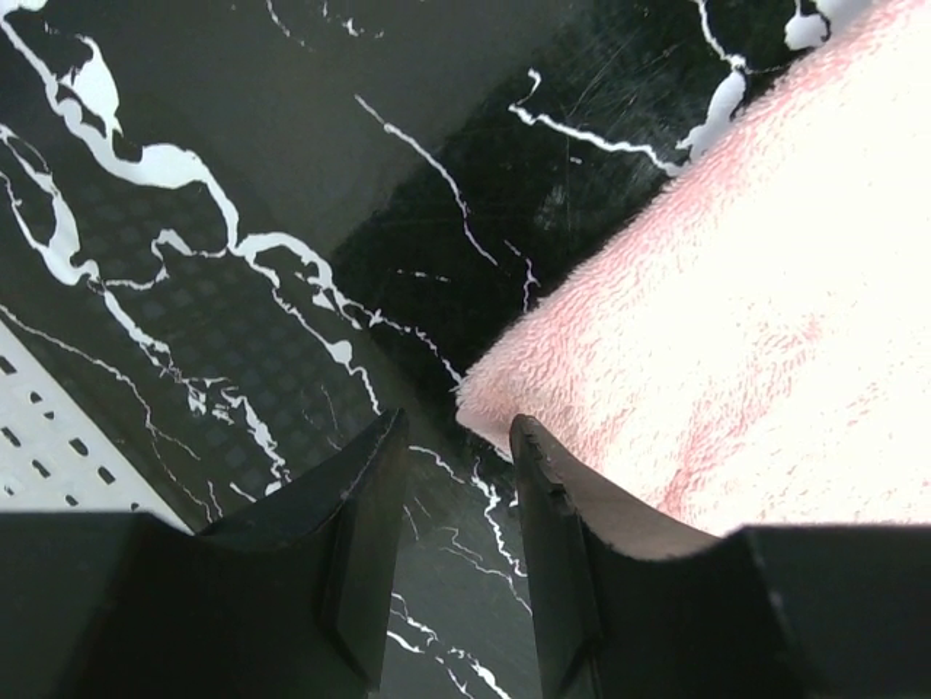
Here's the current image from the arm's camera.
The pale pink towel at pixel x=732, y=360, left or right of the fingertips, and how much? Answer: My estimate is 6.5 centimetres right.
